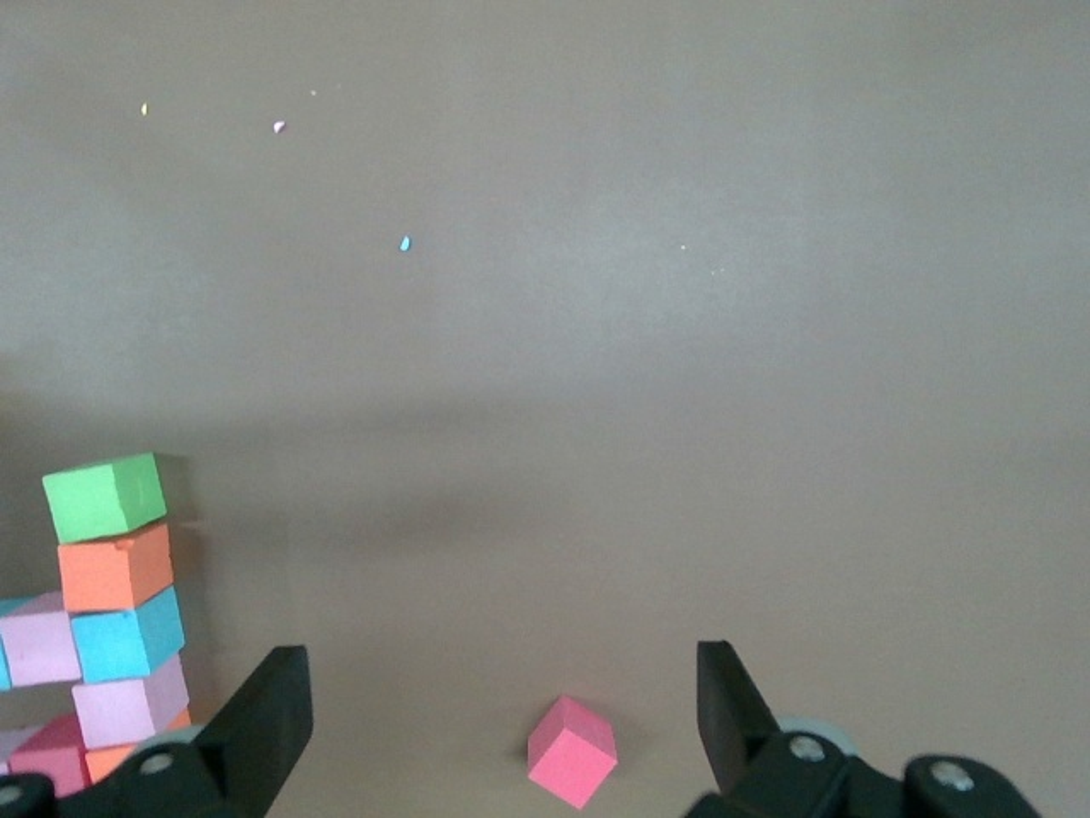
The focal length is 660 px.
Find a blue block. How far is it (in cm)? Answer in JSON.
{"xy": [120, 643], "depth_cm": 57.0}
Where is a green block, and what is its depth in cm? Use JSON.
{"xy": [108, 498], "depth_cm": 55.1}
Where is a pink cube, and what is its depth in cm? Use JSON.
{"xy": [573, 750], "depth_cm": 59.1}
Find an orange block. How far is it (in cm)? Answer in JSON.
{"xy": [114, 571], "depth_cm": 55.8}
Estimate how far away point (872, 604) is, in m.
0.641
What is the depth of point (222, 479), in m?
0.614
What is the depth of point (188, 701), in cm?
63.7
